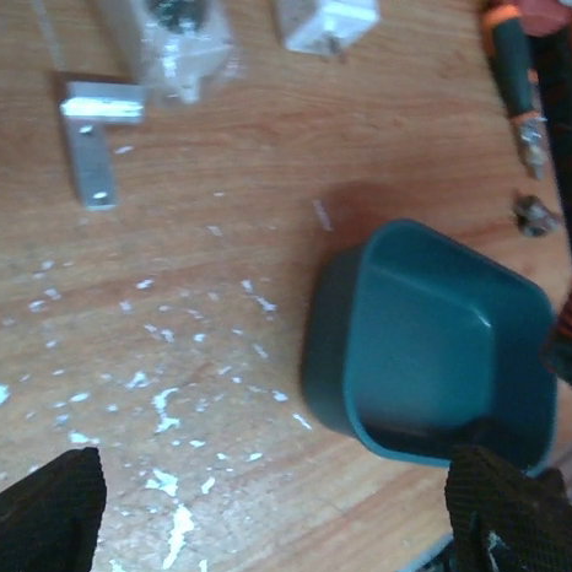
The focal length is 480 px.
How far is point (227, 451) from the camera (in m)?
0.317
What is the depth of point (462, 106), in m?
0.494
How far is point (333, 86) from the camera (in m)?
0.399
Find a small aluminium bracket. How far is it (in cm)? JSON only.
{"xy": [95, 104], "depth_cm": 27.5}
